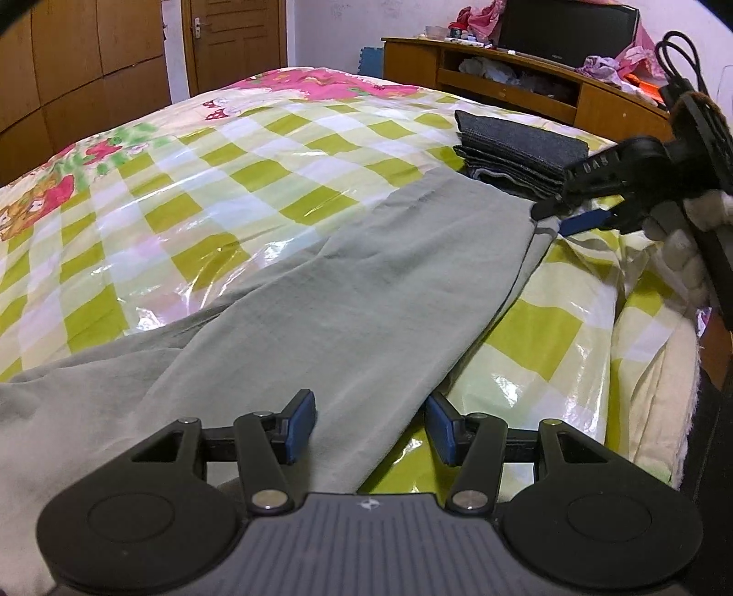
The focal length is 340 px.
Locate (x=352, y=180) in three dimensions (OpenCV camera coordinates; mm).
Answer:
(-18, -148, 347)

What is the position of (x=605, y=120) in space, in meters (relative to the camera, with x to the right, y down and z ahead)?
(0.761, -0.638, 0.768)

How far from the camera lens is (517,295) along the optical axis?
22.8 cm

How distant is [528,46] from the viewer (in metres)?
1.07

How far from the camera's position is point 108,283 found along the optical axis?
22.4 cm

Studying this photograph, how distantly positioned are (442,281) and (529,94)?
1.19m

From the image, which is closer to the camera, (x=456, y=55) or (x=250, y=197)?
(x=250, y=197)

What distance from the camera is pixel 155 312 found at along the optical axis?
21.1 centimetres

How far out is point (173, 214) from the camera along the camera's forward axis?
306mm

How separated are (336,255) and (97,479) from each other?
197mm

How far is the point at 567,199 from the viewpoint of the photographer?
0.741 ft

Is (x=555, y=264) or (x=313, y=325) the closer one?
(x=313, y=325)

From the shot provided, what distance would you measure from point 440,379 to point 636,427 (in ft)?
0.39

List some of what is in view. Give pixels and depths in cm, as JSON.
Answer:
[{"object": "wooden cabinet", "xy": [527, 78], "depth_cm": 98.6}, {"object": "glossy green-checked cover", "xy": [229, 193], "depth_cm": 33.6}]

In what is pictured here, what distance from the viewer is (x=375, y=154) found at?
39.7 centimetres

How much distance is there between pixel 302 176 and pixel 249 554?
1.224 feet

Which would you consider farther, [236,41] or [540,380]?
[236,41]

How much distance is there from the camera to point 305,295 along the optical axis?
0.660 ft
